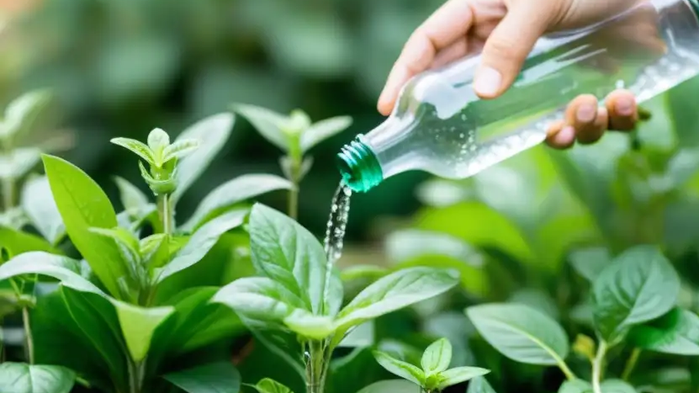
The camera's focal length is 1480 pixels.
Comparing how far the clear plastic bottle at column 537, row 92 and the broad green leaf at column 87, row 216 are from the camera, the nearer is the broad green leaf.
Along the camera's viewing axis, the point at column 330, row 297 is 27.7 in out.
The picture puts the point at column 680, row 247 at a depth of 35.5 in.
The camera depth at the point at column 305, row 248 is 27.9 in.
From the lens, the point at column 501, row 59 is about 30.3 in away.
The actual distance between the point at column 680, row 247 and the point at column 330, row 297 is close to 11.1 in.
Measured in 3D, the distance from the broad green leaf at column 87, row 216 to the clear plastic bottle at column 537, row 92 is 11.1 in.
